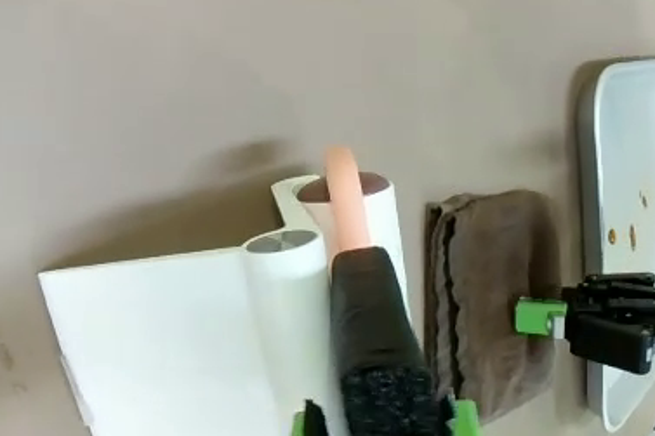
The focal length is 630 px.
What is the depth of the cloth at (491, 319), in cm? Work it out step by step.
Physical size: about 15.8 cm
Edges: (488, 419), (495, 195)
Size in the image = sqrt((495 - 488)^2 + (419 - 195)^2) = 224 px
Depth = focal length * physical size / size in the image = 630 * 15.8 / 224 = 44.4 cm
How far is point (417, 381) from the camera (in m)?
0.134
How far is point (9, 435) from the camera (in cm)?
20.9
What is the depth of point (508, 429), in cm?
48.3
